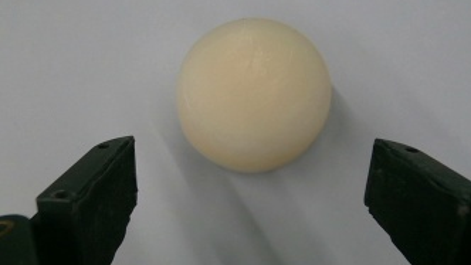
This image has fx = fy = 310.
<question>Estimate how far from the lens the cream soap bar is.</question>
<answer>Around 4.8 inches.</answer>
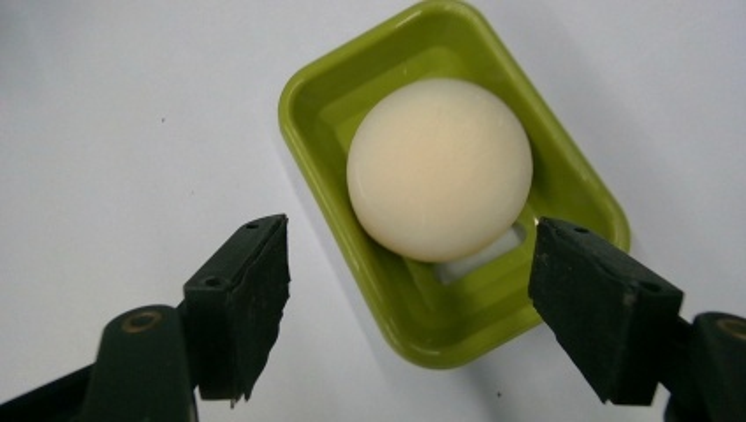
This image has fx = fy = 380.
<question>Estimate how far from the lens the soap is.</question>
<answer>Around 5.1 inches.</answer>
